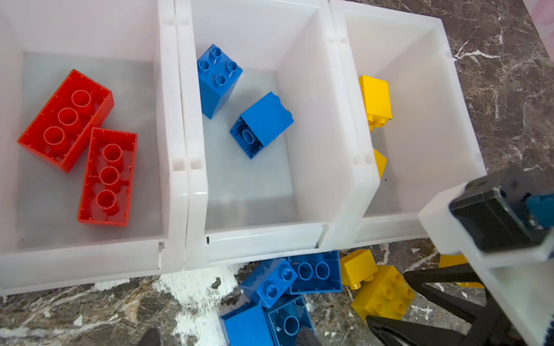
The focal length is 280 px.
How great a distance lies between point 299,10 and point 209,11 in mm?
69

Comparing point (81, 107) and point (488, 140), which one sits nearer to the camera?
point (81, 107)

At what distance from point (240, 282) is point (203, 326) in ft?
0.14

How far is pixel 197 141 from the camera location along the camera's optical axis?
6.28 inches

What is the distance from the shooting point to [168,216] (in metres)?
0.16

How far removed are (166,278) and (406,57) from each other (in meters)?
0.30

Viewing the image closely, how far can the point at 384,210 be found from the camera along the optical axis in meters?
0.31

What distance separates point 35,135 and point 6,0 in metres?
0.08

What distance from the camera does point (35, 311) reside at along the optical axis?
162 mm

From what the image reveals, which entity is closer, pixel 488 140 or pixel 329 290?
pixel 329 290

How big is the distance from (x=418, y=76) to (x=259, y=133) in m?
0.17

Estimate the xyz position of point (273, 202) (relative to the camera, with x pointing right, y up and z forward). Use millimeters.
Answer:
(-6, -25, 257)

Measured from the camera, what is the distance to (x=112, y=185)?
0.18 meters

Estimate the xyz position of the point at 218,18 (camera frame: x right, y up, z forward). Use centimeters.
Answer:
(-4.5, 10.9, 21.2)

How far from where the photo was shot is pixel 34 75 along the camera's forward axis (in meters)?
0.19

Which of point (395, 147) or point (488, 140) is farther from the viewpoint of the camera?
point (488, 140)

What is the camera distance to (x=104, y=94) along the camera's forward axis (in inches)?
7.77

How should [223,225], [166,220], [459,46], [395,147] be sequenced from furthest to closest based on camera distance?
[459,46], [395,147], [223,225], [166,220]

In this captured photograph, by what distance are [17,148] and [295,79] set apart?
22.5 cm

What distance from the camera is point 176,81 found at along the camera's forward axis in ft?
0.54

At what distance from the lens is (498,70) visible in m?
0.47

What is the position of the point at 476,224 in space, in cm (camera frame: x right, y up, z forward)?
(9.8, -2.5, 16.2)

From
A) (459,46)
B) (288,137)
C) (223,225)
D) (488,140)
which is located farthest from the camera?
(459,46)
